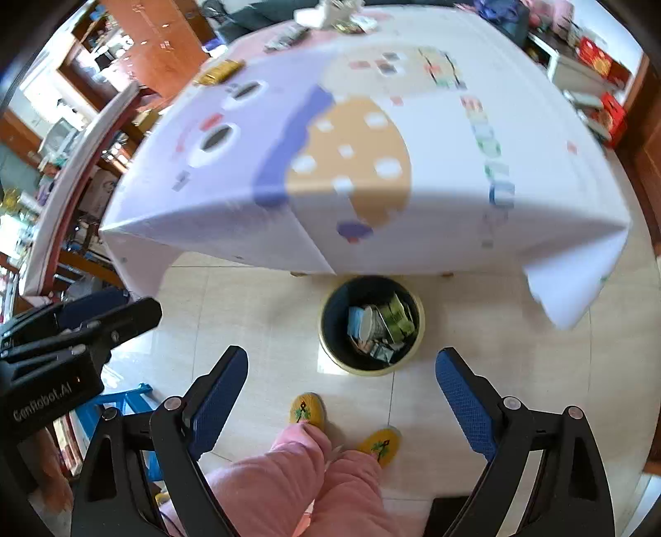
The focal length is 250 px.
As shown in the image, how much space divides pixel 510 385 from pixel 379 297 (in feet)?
1.74

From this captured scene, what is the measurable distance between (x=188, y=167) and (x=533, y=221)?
0.32m

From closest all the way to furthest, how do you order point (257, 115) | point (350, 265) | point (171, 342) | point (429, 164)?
point (429, 164) → point (257, 115) → point (350, 265) → point (171, 342)

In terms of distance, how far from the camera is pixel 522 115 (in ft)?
0.48

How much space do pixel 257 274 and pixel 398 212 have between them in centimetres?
83.0

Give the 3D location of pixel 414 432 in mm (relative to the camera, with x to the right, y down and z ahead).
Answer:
(229, 467, 668)

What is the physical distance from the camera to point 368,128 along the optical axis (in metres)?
0.17

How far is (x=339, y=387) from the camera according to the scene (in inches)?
29.78

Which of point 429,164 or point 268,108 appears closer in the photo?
point 429,164

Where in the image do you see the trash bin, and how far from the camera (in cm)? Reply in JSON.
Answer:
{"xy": [331, 325], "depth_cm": 63.7}

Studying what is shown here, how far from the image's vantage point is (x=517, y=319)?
0.68m

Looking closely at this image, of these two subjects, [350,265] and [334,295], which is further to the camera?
[334,295]

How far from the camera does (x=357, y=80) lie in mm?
194

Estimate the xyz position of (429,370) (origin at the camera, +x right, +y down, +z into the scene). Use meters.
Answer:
(0.271, 0.268, 0.713)

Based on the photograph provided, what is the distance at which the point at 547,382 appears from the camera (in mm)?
598

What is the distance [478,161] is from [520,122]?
8.4 cm

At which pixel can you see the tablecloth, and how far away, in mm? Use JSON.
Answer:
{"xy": [412, 198], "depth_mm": 163}

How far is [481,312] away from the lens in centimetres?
72.0

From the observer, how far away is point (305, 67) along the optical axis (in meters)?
0.23

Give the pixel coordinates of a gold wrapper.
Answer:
[218, 70]

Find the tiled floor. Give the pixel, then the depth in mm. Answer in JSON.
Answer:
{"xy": [255, 321], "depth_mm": 879}
